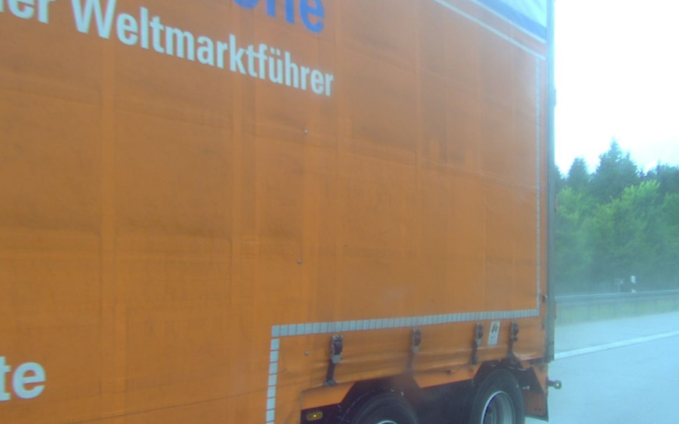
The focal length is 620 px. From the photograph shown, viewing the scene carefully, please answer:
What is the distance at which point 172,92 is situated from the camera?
99.0 inches

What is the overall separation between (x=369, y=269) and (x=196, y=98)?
1.27 meters

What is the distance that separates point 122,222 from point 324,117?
1185mm

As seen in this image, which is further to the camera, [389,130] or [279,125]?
[389,130]

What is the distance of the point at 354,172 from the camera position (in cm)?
326

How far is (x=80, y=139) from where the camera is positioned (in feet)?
7.32

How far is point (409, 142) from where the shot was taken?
359cm

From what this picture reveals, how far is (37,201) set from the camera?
212cm

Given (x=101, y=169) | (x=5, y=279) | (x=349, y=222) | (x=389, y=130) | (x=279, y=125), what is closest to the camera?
(x=5, y=279)

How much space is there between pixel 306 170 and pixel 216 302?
31.2 inches

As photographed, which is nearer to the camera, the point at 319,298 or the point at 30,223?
the point at 30,223

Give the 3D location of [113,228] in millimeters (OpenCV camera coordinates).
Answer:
(-880, 60, 2330)

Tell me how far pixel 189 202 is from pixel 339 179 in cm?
92

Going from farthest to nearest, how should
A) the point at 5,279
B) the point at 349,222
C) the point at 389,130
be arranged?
the point at 389,130 > the point at 349,222 > the point at 5,279

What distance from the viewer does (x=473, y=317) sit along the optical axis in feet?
13.4

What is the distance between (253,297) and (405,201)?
45.2 inches

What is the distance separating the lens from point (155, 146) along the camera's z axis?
2479 millimetres

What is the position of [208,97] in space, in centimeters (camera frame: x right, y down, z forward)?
(-56, -47, 264)

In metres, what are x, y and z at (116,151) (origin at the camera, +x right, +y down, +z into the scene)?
(-0.86, -0.23, 2.33)

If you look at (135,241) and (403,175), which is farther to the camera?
(403,175)

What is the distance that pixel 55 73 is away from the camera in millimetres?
2175

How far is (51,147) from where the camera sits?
2.16m

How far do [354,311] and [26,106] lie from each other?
70.7 inches
